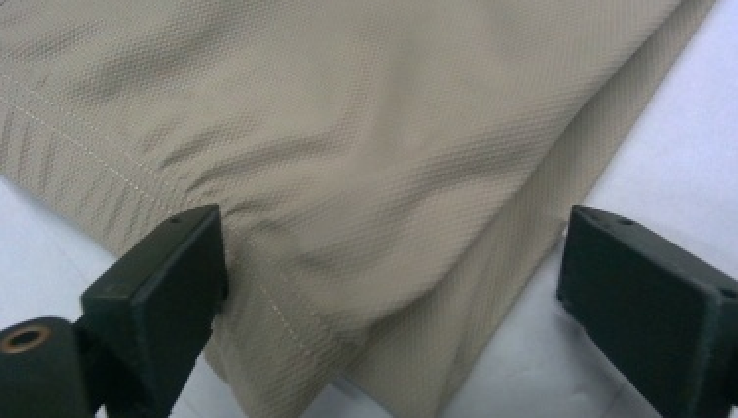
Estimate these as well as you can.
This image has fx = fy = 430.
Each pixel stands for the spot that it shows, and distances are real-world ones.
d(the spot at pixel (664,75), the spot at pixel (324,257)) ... 10.0cm
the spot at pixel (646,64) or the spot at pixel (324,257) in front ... The spot at pixel (324,257)
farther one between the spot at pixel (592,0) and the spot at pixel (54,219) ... The spot at pixel (54,219)
